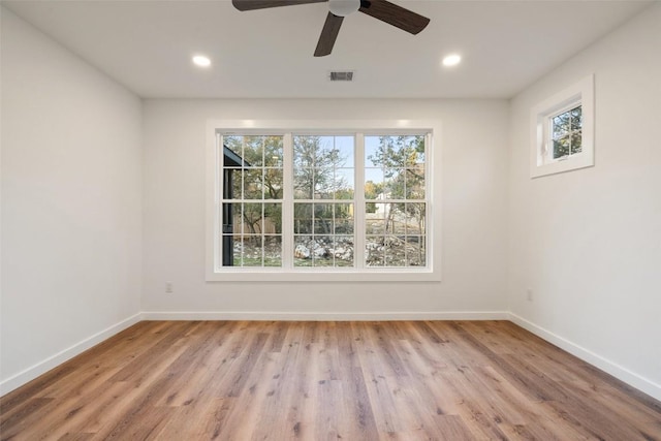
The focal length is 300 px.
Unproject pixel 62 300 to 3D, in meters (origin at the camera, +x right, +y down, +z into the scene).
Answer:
(-2.23, 0.66, 2.51)

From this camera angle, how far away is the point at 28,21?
221 centimetres

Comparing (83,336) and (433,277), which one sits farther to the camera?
(433,277)

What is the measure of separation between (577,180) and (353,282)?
2398mm

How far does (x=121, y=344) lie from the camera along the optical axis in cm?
289

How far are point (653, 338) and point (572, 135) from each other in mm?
1809

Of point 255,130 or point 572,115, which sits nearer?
point 572,115

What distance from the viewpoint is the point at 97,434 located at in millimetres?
1669

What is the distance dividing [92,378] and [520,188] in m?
4.42

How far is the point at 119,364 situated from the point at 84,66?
8.73 feet

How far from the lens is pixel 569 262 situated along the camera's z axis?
9.02 ft

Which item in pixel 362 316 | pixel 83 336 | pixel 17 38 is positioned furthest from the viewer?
pixel 362 316

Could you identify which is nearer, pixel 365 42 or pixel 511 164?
pixel 365 42

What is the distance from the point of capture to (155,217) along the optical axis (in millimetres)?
3598

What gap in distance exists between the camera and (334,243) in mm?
3770

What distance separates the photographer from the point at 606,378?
2.27 metres

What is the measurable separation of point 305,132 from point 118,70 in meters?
1.96

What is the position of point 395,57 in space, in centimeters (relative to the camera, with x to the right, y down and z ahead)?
(58, -146, 269)

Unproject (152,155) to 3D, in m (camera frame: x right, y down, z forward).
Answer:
(-2.13, -0.78, 3.60)

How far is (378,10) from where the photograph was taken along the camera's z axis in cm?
181

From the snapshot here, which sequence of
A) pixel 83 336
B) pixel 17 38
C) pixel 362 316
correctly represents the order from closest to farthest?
1. pixel 17 38
2. pixel 83 336
3. pixel 362 316

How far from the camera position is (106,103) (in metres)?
3.05

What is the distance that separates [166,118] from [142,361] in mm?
2665
